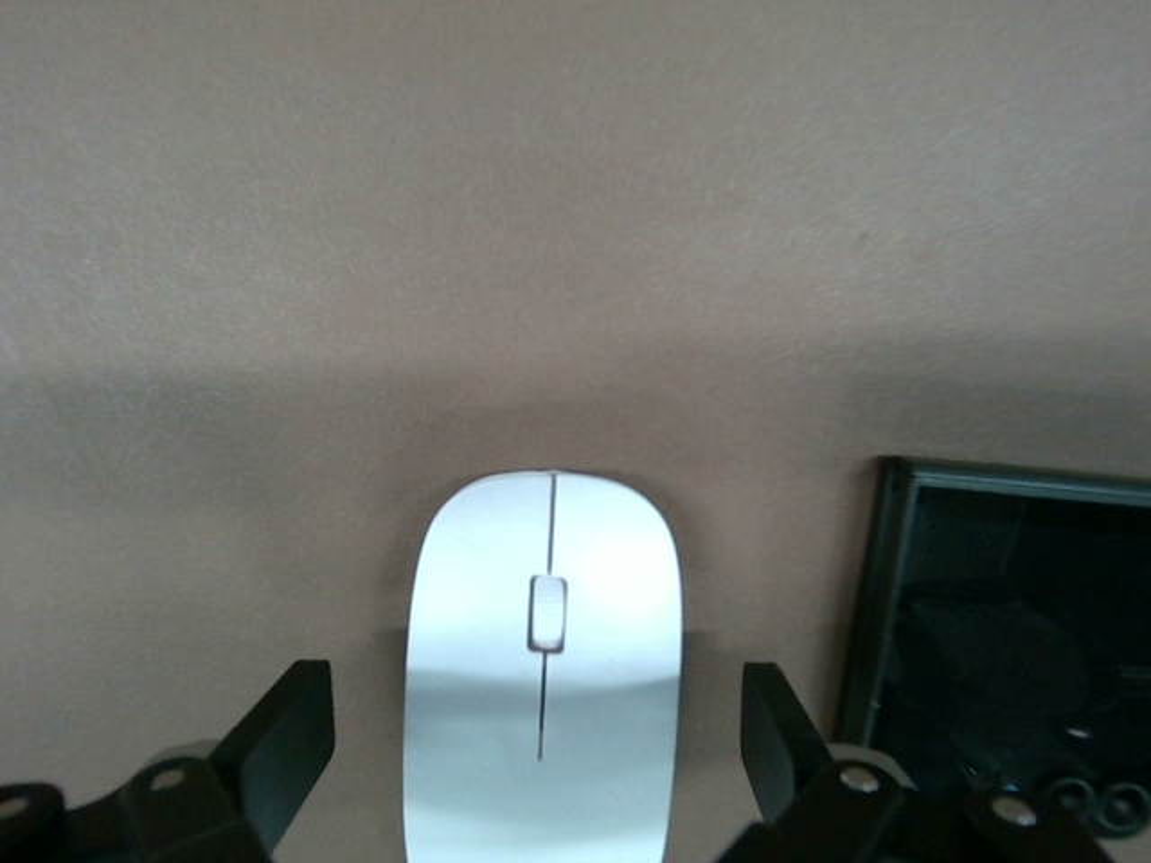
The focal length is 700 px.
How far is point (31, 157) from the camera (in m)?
0.143
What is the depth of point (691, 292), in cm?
15.0
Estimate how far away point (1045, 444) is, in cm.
15.6
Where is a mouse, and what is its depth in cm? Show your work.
Position in the image: (542, 684)
Edges: (407, 667), (680, 667)
Span in pixels = 680 − 407 = 273 px
Physical span ≈ 5.4 cm
Depth = focal length × physical span ÷ span in pixels = 700 × 5.4 ÷ 273 = 13.8 cm
